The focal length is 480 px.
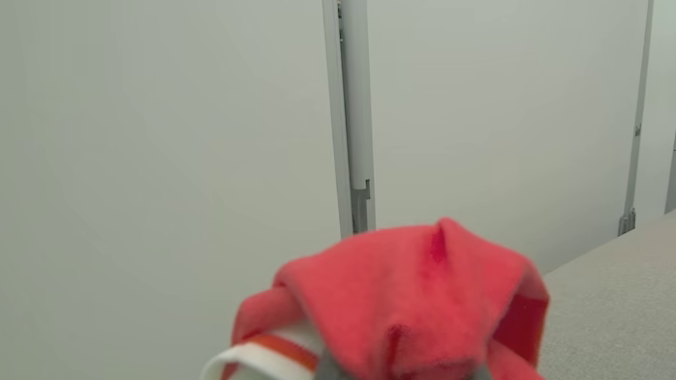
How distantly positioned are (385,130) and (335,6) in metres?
0.203

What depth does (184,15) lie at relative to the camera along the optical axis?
23.41 inches

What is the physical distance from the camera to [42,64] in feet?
1.721

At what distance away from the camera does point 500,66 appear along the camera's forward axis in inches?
36.12

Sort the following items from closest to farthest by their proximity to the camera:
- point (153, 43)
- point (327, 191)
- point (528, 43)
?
point (153, 43), point (327, 191), point (528, 43)

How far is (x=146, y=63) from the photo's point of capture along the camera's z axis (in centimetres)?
58.0

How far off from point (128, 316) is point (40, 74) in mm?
285

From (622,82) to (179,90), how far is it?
1.154 m

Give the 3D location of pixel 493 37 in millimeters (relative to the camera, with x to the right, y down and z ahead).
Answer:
(299, -294, 893)

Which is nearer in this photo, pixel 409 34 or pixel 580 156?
pixel 409 34

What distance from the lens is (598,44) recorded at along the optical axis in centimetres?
110.7

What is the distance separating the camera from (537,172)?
1060 mm

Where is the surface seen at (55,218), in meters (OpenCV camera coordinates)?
(-0.298, 0.031, 0.548)

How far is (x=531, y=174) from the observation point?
1.047 m

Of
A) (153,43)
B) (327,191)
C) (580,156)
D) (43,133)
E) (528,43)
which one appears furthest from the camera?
(580,156)

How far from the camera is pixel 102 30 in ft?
1.806

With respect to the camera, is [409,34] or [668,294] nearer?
[668,294]

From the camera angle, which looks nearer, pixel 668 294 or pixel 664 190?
pixel 668 294

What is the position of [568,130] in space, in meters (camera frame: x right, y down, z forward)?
(0.570, -0.151, 1.107)

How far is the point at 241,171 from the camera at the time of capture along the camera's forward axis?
663 millimetres

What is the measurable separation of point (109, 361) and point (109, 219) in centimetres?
17.4

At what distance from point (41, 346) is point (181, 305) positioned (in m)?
0.153

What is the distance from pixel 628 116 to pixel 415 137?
83.7 centimetres
